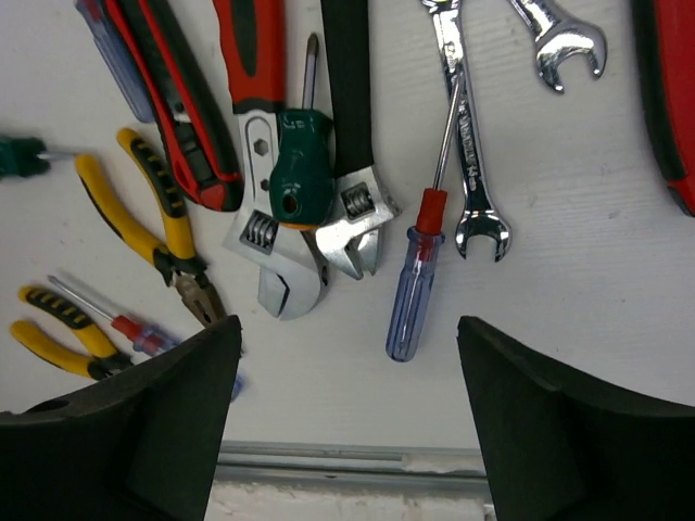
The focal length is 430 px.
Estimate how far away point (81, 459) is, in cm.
6.4
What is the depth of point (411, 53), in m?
0.206
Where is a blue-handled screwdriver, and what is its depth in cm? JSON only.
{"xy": [426, 236], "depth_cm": 21.9}
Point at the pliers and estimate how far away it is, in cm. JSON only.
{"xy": [175, 259], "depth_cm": 26.9}
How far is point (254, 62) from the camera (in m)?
0.213
